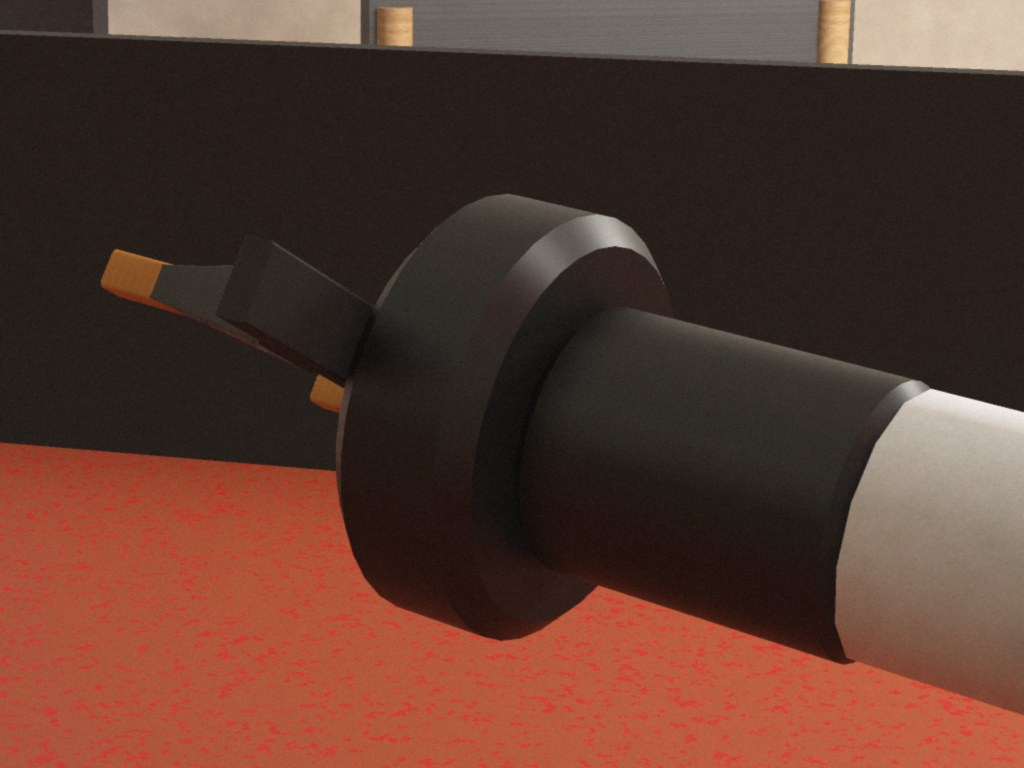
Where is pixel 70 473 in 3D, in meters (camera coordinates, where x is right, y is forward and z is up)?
(-0.198, 1.046, -0.040)

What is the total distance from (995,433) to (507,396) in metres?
0.08

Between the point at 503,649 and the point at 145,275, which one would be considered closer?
the point at 145,275

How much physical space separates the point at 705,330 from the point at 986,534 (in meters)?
0.07

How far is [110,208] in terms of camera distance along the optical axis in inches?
46.27

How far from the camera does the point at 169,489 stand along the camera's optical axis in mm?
1024

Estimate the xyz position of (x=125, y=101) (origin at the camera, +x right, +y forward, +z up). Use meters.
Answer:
(-0.192, 1.160, 0.141)

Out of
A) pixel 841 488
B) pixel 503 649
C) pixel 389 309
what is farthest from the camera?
pixel 503 649

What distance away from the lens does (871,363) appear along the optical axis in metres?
1.10

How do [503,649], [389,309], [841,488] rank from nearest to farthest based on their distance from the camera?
1. [841,488]
2. [389,309]
3. [503,649]

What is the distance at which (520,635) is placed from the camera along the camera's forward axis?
1.366 ft

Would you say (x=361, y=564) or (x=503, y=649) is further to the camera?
(x=503, y=649)

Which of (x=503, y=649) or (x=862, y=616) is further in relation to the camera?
(x=503, y=649)

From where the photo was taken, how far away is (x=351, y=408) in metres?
0.39

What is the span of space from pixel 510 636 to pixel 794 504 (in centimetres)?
7.2

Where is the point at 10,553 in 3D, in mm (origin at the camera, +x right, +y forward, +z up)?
(-201, 933, -68)

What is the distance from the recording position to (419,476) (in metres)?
0.38

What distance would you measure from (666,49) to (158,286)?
4.872 ft

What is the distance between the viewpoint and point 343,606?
2.876 feet

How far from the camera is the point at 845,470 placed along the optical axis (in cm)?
36.1

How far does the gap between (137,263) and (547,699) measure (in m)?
0.40

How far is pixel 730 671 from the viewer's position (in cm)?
81.6

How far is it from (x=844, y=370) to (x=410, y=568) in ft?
0.26
